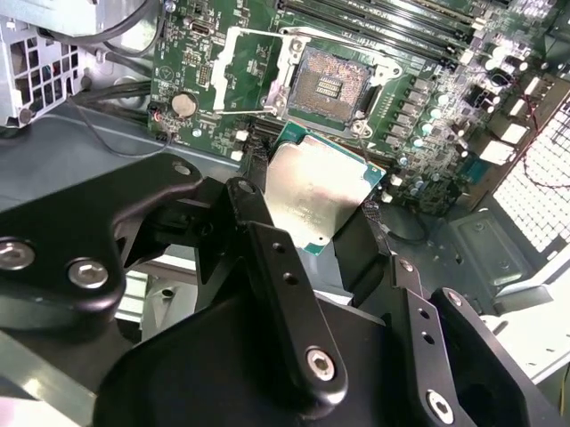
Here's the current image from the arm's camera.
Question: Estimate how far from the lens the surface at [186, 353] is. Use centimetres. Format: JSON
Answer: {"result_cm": 6.1}

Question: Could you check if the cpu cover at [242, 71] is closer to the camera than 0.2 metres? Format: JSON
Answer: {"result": false}

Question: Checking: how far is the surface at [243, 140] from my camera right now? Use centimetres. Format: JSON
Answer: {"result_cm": 31.0}

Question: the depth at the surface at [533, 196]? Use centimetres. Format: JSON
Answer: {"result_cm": 26.5}

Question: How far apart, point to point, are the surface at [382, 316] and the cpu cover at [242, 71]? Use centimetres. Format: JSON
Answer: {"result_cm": 24.4}

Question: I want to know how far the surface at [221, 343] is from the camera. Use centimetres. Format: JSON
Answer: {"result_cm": 6.6}

